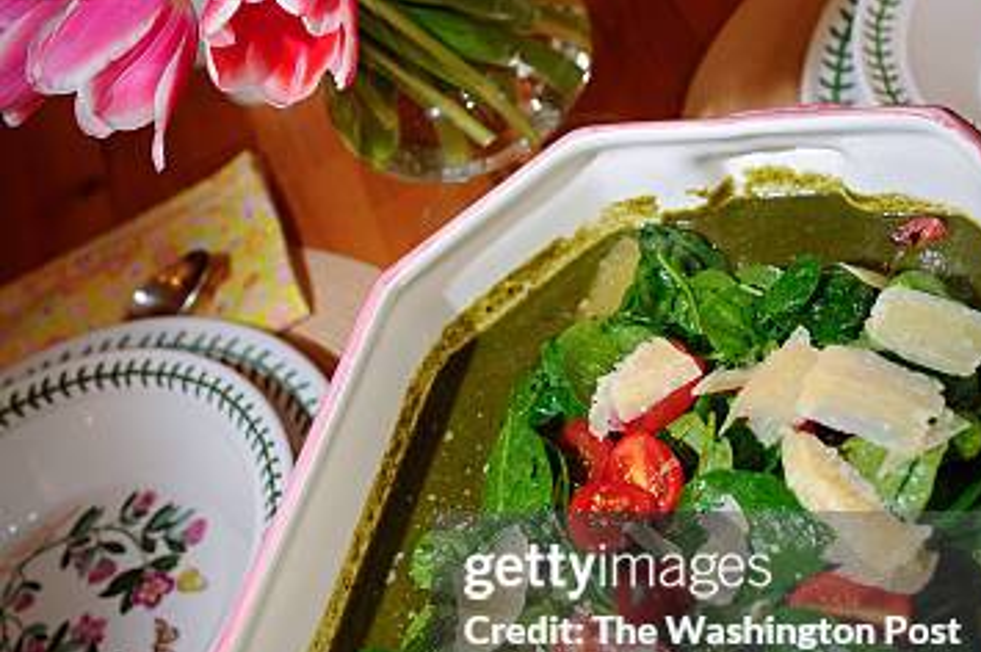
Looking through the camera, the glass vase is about 100.2 centimetres away.
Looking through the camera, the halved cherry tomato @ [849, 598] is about 78.6 centimetres away.
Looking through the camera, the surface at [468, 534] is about 87.7 centimetres away.
